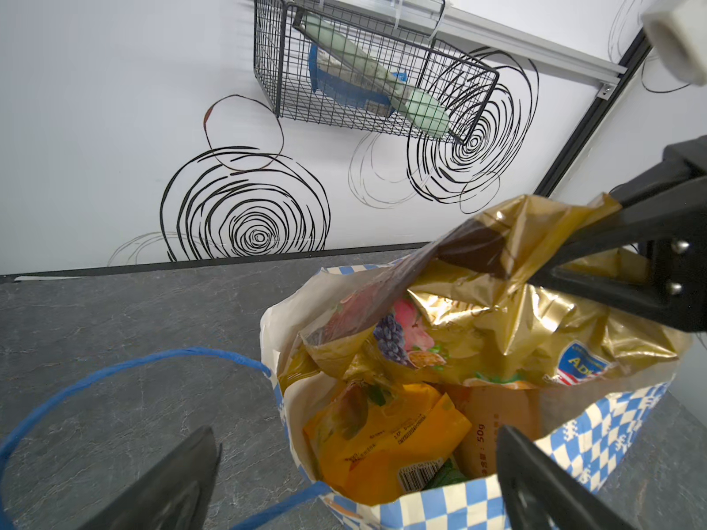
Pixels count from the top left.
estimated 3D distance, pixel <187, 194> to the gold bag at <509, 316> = 51.7 cm
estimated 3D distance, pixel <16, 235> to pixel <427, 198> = 73.7 cm
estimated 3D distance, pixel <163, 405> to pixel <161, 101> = 38.1 cm
